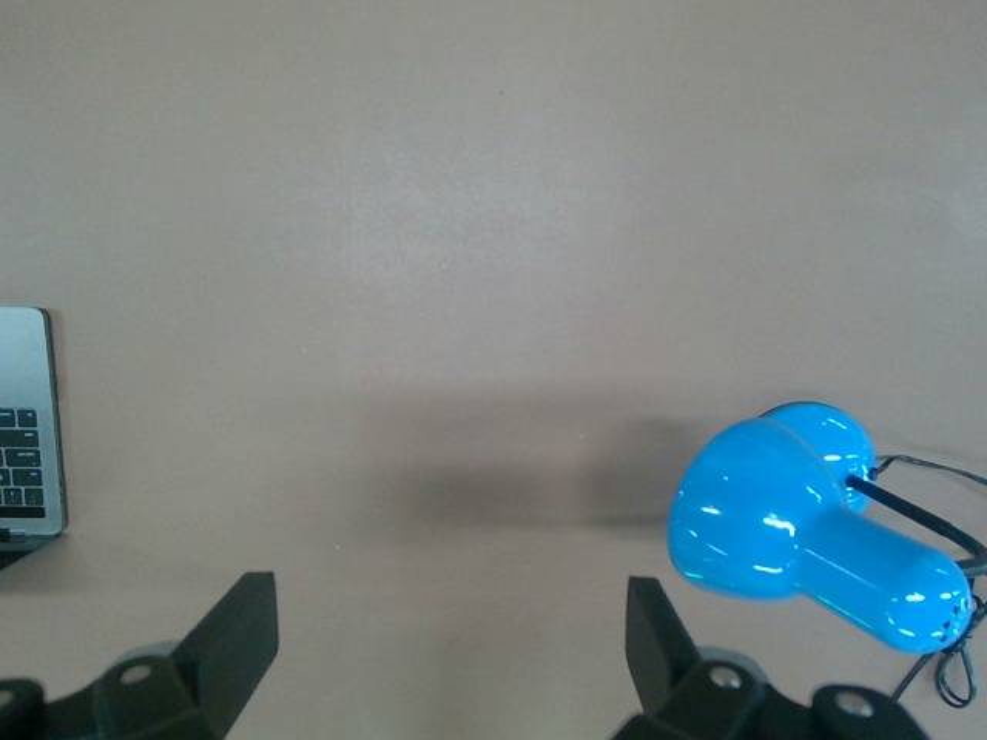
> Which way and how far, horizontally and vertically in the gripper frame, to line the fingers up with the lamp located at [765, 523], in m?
Aligning the claw with the lamp located at [765, 523] in the gripper's own frame takes 0.158 m to the right and 0.041 m down.
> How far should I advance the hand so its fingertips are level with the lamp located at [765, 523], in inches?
About 6.1 in along the axis.
